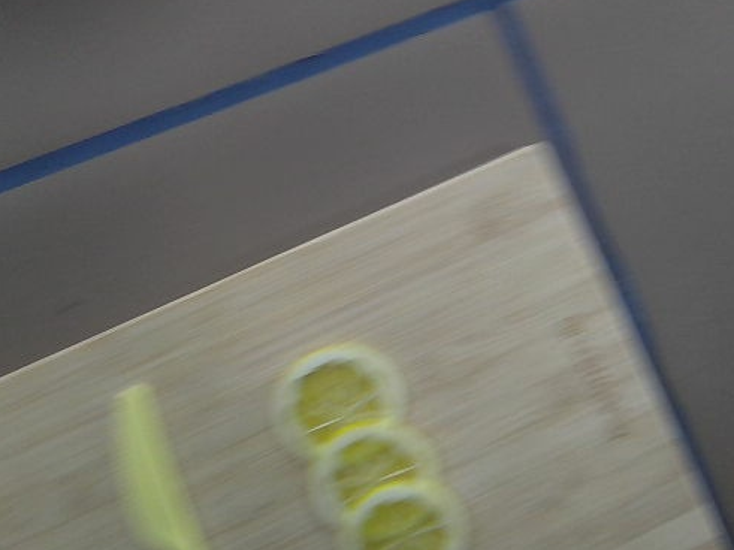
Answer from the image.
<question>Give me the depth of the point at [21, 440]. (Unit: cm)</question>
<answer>33cm</answer>
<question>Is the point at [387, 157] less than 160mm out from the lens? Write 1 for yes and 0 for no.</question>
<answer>0</answer>
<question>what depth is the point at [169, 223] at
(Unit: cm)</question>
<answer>35cm</answer>
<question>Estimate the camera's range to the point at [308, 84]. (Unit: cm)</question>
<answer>36cm</answer>
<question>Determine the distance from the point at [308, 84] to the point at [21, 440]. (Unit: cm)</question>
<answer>23cm</answer>
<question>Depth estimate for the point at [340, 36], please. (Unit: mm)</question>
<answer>361mm</answer>
